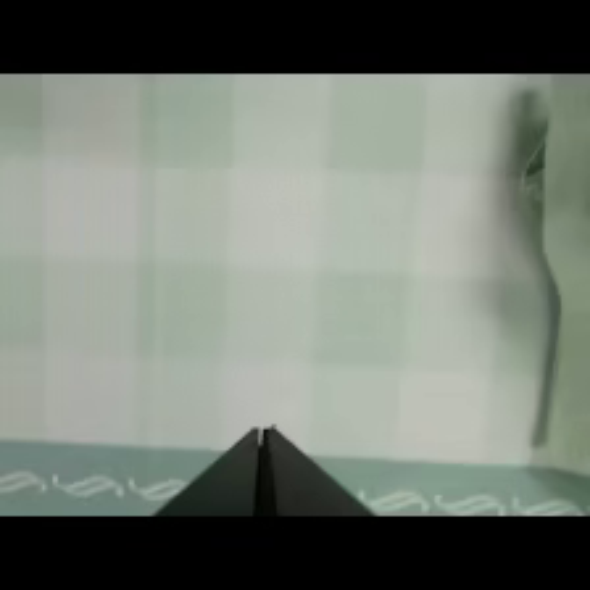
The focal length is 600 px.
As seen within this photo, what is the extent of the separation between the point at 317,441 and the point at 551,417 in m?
0.111

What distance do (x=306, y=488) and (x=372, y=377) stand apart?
0.147 m

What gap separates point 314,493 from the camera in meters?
0.142

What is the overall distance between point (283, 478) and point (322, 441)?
139mm

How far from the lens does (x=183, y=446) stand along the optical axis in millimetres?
290

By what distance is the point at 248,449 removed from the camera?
0.175m

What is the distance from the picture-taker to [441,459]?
289 mm

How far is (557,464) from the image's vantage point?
292mm

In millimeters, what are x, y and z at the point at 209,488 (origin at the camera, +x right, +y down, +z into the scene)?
(-11, 39, 145)

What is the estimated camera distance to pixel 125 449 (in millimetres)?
291

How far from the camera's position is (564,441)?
0.286 metres

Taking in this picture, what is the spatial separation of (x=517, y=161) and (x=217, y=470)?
20.2cm

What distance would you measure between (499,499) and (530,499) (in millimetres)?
15

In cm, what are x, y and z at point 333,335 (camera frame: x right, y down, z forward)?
(3.6, 0.4, 28.3)

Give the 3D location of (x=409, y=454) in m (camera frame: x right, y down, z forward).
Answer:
(0.074, 0.061, 0.289)

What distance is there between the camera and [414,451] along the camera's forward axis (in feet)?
0.948

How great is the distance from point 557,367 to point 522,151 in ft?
0.329

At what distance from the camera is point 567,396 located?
0.281 m
